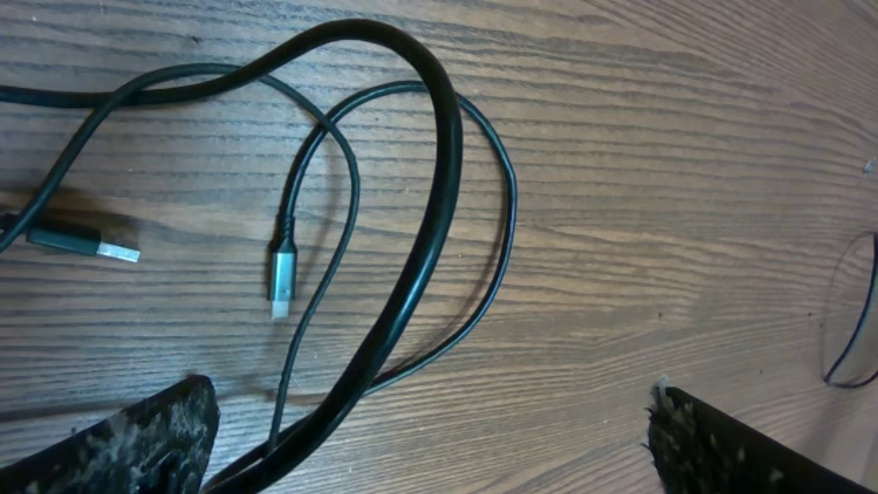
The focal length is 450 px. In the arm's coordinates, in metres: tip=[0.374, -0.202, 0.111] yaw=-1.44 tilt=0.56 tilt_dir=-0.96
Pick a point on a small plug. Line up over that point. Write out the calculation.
Small plug: pixel (281, 288)
Going straight down, the gripper lands at: (306, 275)
Gap right in the image ≈ -0.012 m
Gap up in the image ≈ -0.004 m
Image right, in the arm's axes = (cos(yaw), sin(yaw)) = (cos(-1.44), sin(-1.44)) = (0.130, -0.991)
Image up, in the arm's axes = (-sin(yaw), cos(yaw)) = (0.991, 0.130)
Move = gap right × image right + gap up × image up = -0.012 × (0.130, -0.991) + (-0.004) × (0.991, 0.130) = (-0.006, 0.011) m
New position = tip + move = (0.374, -0.202) + (-0.006, 0.011) = (0.368, -0.191) m
Distance to move = √((-0.006)² + 0.011²) = 0.013 m
Lined up before the move (within 0.02 m)? 0.013 < 0.02, so yes
